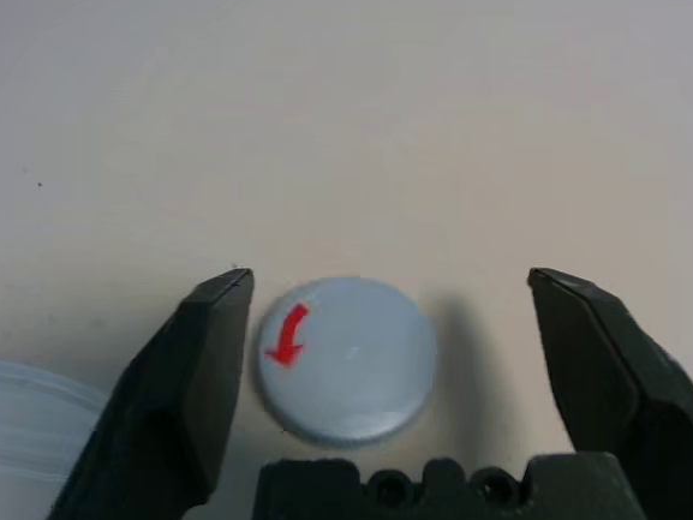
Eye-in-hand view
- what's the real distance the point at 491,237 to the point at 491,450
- It's about 2.9 in.
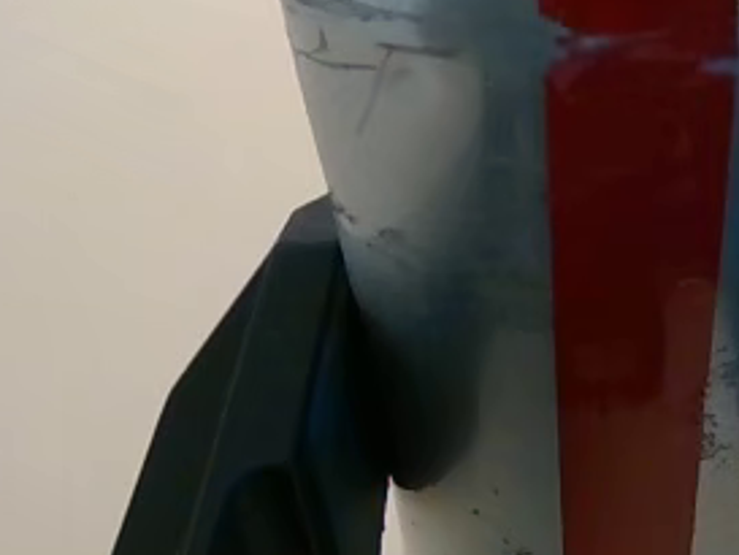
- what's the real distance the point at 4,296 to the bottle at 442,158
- It's about 12.0 in.
